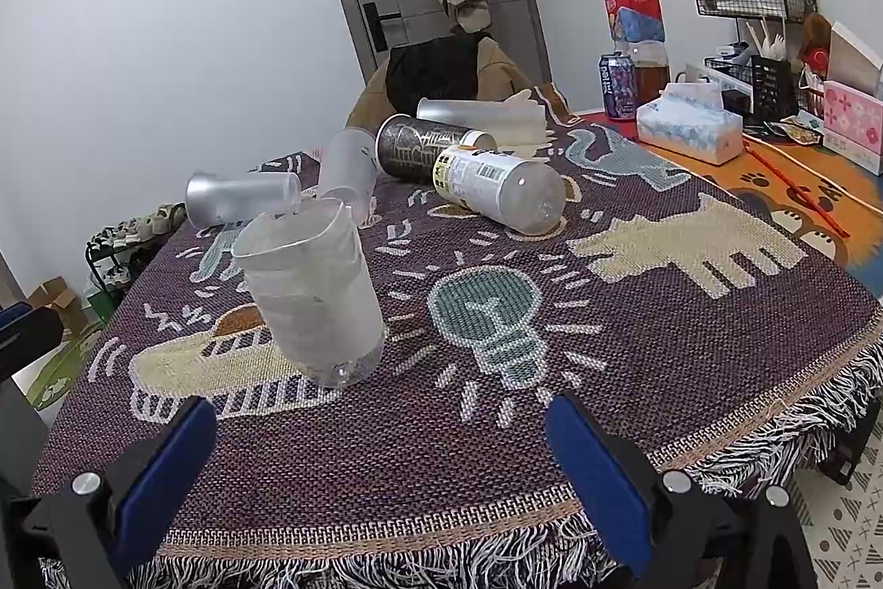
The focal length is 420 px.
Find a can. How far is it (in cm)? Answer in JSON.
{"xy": [407, 143], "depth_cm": 48.5}
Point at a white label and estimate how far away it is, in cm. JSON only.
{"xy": [467, 176], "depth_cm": 37.0}
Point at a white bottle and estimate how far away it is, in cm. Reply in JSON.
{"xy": [516, 191], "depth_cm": 32.6}
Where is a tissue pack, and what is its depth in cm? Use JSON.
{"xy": [690, 121], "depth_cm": 39.0}
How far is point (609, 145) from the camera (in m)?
0.474
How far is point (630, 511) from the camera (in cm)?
6.2
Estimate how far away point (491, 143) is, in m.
0.453
